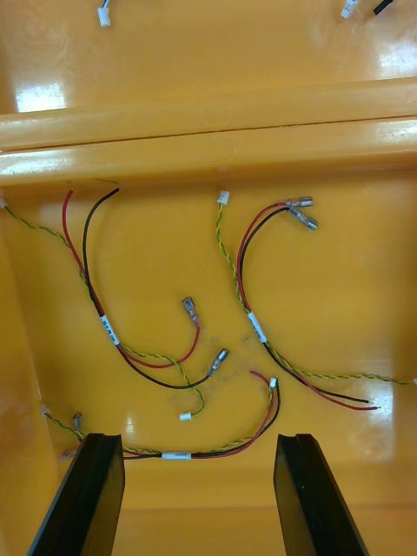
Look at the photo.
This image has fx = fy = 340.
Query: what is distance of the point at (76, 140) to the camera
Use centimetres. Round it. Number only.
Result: 15
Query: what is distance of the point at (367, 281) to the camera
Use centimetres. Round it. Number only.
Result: 23
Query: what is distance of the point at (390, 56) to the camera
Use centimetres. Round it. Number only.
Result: 20
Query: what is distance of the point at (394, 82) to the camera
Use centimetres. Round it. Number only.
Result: 14
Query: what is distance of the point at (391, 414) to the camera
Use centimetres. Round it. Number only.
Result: 26
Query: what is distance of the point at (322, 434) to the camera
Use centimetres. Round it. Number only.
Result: 26
